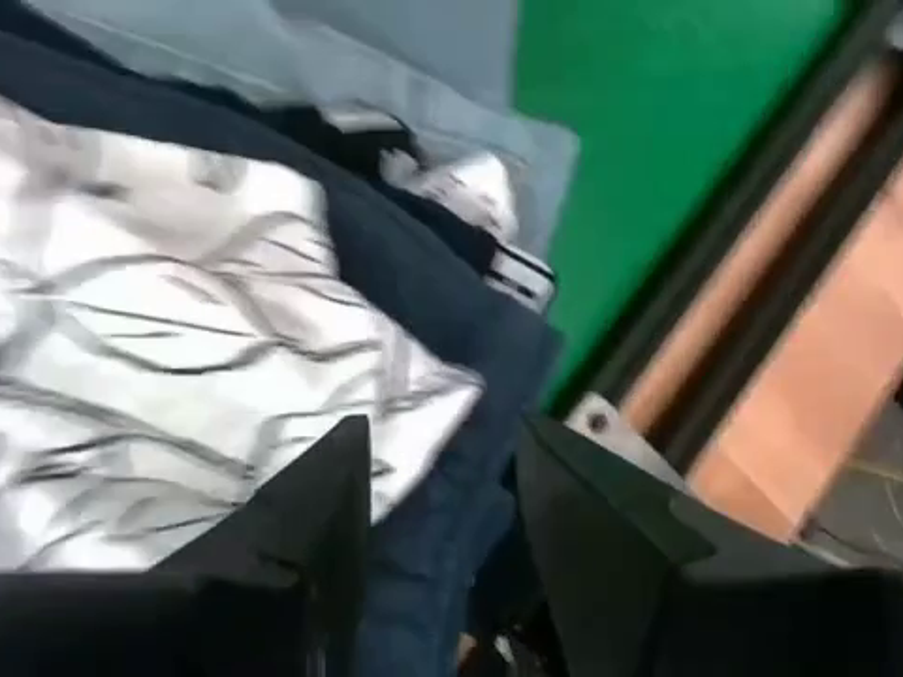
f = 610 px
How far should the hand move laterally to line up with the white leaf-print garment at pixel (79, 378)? left 7.9 centimetres
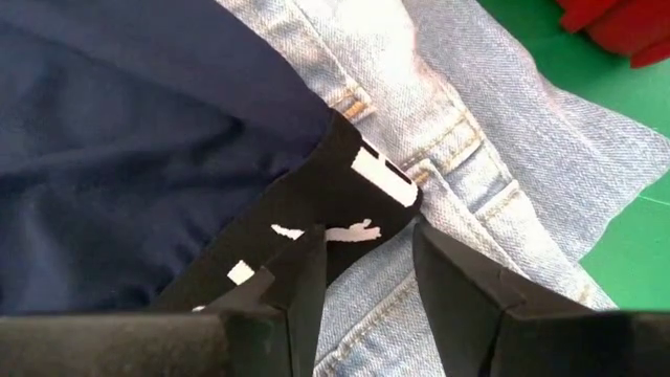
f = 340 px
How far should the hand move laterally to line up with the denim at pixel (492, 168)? right 4.4 centimetres
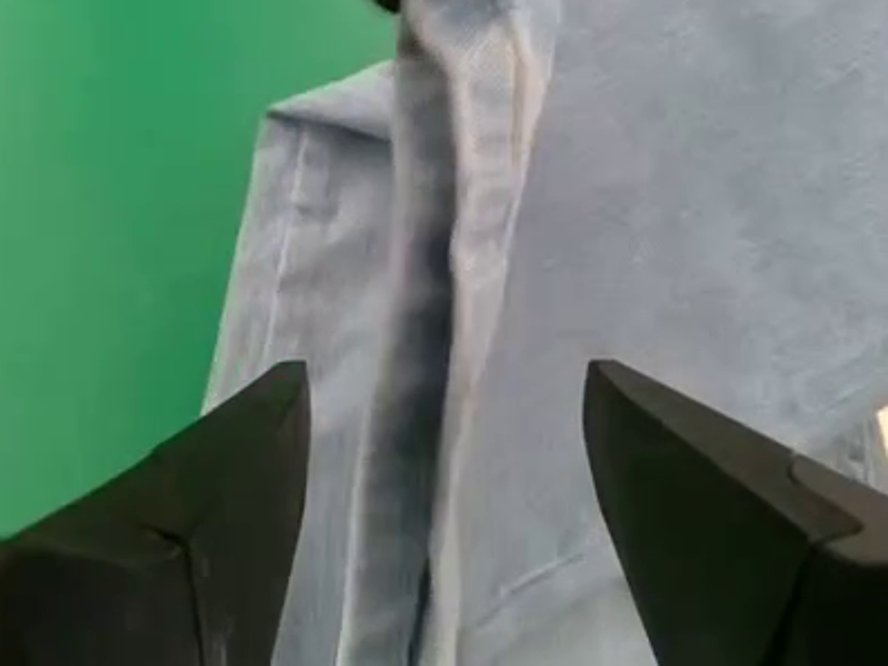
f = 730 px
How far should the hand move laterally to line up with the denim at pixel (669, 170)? right 9.6 centimetres
